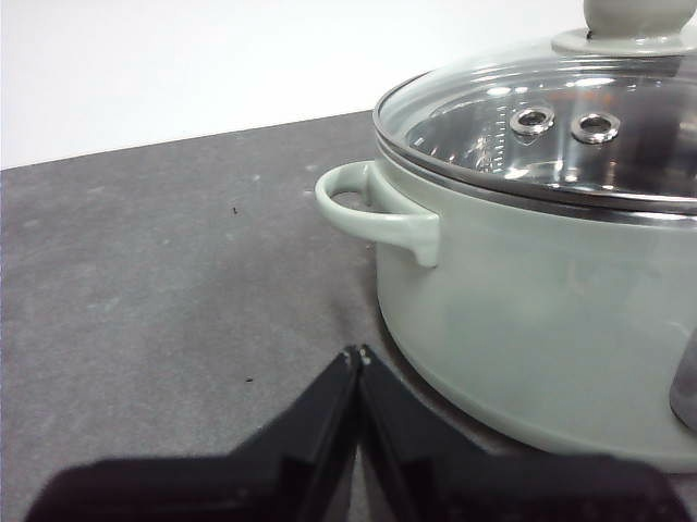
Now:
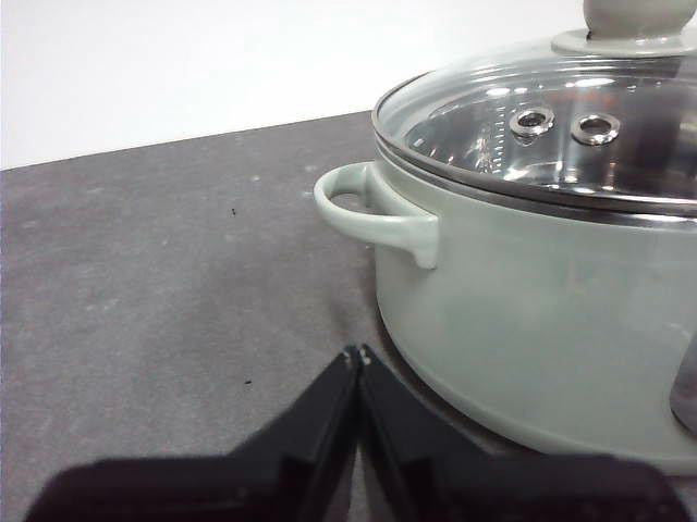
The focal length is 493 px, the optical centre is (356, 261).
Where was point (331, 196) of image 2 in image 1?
[332, 195]
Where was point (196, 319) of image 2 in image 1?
[197, 317]
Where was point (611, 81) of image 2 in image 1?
[611, 80]
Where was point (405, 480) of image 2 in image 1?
on the gripper
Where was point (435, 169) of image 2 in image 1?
[436, 167]
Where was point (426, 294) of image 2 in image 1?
[427, 292]
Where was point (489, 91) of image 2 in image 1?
[490, 91]
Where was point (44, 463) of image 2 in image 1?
[46, 461]
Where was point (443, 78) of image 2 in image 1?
[444, 78]
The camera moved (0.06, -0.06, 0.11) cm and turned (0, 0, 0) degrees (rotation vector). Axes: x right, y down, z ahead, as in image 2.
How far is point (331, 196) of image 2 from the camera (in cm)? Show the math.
Match in image 1: (332, 195)
Lens distortion: small
With the camera's turn undone = (332, 195) rotated by (0, 0, 0) degrees = (332, 195)
Parallax in x = 332 - 331 = 1 px, too small to triangulate
Estimated depth ≈ 24.1 cm
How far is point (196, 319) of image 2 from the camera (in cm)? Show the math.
Match in image 1: (197, 317)
Lens distortion: small
With the camera's turn undone = (197, 317) rotated by (0, 0, 0) degrees = (197, 317)
Parallax in y = 317 - 319 = -2 px, too small to triangulate
Estimated depth ≈ 36.0 cm
